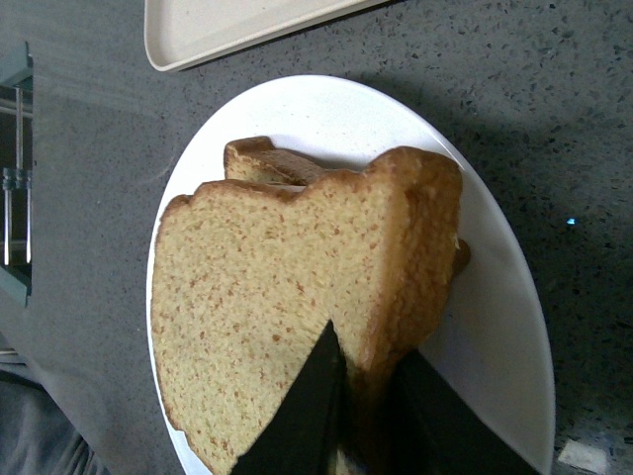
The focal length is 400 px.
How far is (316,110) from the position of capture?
0.494 ft

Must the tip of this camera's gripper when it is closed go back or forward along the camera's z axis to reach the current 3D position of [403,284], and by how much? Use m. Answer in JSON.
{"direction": "back", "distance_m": 0.023}

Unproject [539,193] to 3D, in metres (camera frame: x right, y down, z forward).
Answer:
(0.072, -0.016, 0.127)

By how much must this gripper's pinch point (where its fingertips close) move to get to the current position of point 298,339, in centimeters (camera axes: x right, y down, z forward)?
(-1.3, 0.4, 0.6)

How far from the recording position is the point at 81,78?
417mm

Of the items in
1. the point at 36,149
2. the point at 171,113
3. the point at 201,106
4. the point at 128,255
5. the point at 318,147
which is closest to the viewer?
the point at 318,147

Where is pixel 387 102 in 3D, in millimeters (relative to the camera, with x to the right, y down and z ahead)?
(22, -44, 123)

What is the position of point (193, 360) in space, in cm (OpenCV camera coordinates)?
(-4.8, 4.6, 15.3)

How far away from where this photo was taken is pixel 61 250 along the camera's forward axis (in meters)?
0.48

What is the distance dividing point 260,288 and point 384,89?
0.330ft

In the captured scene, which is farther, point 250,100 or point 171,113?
point 171,113

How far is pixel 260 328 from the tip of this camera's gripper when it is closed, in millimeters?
32

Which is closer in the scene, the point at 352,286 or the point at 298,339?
the point at 352,286

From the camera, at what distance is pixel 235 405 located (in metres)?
0.13

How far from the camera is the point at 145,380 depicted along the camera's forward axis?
1.069 ft

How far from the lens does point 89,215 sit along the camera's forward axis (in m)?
0.41

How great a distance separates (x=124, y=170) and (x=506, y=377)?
342 millimetres

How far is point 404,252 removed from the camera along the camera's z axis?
77mm

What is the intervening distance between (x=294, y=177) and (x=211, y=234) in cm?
3.6

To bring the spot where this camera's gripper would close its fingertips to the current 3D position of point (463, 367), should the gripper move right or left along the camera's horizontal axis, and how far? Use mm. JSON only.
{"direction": "right", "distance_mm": 37}

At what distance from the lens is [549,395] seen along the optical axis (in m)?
0.10

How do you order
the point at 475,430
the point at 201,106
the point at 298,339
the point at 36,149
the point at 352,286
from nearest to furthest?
1. the point at 475,430
2. the point at 352,286
3. the point at 298,339
4. the point at 201,106
5. the point at 36,149

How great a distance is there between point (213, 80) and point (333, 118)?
0.14 metres

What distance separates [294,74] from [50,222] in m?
0.46

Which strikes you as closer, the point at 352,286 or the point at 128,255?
the point at 352,286

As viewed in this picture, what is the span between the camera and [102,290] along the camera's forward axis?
0.39 metres

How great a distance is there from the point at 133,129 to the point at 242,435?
291 millimetres
